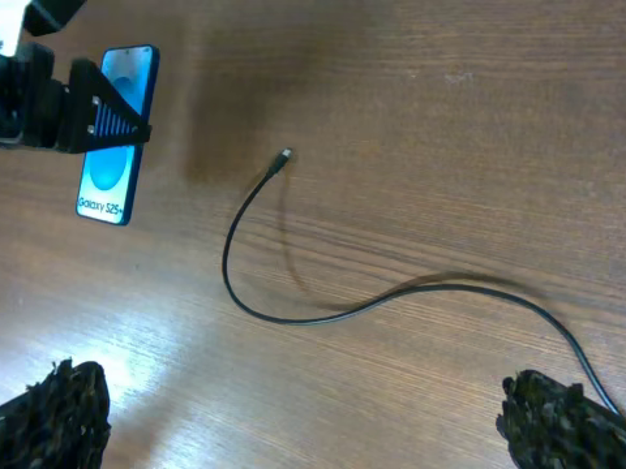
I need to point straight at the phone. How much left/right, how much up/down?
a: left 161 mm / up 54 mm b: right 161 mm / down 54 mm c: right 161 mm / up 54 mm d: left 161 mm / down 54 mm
a
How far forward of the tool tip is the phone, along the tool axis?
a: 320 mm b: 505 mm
a
